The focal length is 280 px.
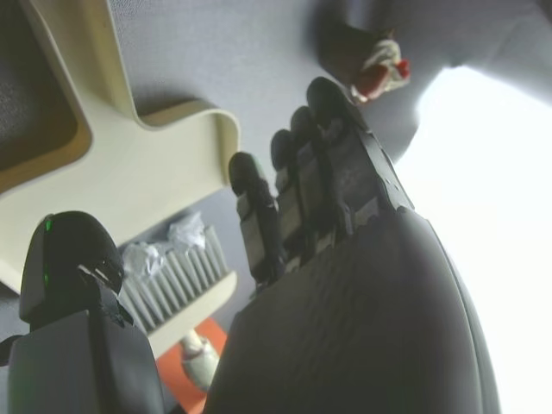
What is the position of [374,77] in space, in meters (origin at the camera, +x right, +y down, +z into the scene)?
(0.070, -0.127, 0.251)

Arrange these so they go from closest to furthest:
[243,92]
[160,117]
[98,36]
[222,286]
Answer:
1. [98,36]
2. [160,117]
3. [243,92]
4. [222,286]

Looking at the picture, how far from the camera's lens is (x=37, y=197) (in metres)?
0.16

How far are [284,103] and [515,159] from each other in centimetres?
25.3

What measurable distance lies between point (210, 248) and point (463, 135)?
0.32m

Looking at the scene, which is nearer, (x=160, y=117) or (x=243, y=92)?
(x=160, y=117)

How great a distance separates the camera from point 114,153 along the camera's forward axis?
7.03 inches

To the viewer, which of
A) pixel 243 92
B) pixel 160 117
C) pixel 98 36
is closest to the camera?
pixel 98 36

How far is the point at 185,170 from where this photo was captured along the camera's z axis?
0.765ft

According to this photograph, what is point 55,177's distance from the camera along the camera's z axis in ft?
0.52

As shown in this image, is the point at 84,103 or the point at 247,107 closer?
the point at 84,103

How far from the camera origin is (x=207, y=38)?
7.03 inches

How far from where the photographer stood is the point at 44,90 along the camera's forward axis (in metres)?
0.13

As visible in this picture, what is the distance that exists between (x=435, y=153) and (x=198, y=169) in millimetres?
299

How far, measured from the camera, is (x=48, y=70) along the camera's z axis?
0.13 metres

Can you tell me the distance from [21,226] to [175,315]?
174mm

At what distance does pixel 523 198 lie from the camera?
1.087ft

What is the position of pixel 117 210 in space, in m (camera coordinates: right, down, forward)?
(-0.129, -0.008, 0.206)

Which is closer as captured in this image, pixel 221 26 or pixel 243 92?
pixel 221 26

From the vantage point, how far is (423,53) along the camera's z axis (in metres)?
0.30

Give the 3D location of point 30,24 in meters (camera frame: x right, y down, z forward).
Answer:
(-0.111, -0.082, 0.114)

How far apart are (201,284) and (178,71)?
22.3 centimetres

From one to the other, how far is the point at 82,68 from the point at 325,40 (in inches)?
8.33
